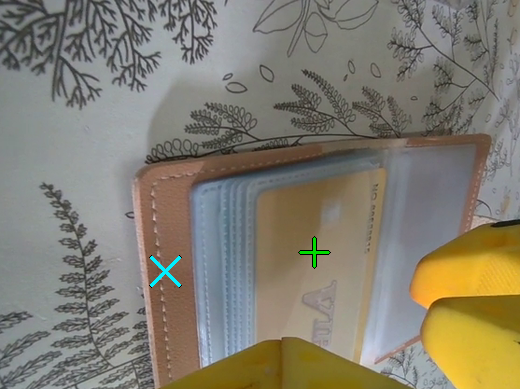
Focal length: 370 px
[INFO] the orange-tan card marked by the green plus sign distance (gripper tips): 3.4 centimeters.
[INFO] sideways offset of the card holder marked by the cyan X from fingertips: Left 2.8 centimeters.
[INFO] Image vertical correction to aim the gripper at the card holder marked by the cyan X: Up.
